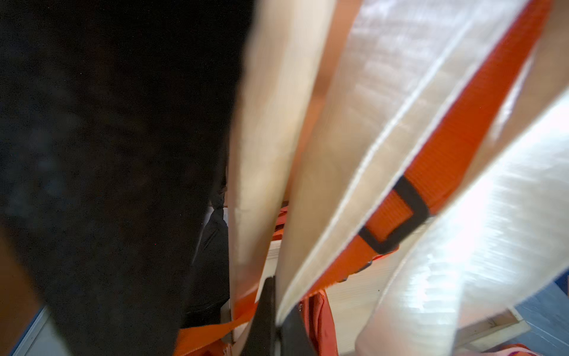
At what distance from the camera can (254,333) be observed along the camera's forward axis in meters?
0.064

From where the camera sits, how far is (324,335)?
249 mm

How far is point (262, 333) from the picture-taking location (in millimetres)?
62

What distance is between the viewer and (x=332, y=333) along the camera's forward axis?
256 millimetres

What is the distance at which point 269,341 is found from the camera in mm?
60

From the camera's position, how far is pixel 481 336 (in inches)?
14.25

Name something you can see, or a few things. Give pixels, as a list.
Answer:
- strap (354,154)

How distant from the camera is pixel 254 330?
0.065 m

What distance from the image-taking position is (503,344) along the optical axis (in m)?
0.363
